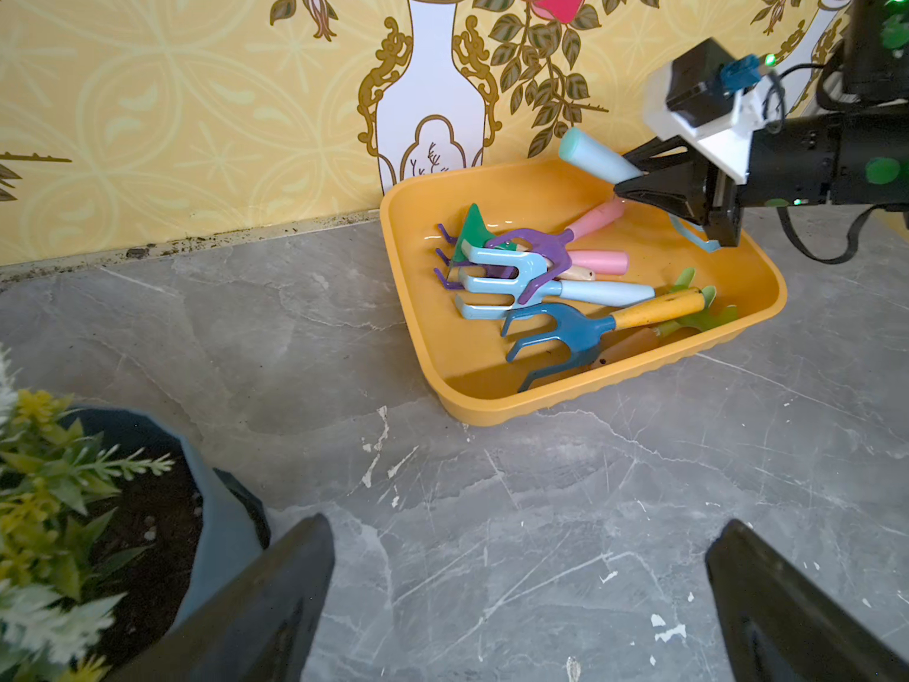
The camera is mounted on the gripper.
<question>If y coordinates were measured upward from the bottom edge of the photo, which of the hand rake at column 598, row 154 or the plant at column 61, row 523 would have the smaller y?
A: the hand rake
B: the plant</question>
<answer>B: the plant</answer>
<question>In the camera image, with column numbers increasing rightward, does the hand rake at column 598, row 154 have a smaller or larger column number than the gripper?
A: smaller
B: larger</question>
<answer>B: larger</answer>
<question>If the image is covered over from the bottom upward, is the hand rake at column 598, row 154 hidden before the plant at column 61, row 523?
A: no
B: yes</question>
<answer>A: no</answer>
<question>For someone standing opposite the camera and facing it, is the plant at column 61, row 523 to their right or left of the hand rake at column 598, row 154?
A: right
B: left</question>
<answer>A: right</answer>
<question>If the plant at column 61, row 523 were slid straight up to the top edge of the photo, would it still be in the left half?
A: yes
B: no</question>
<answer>A: yes</answer>
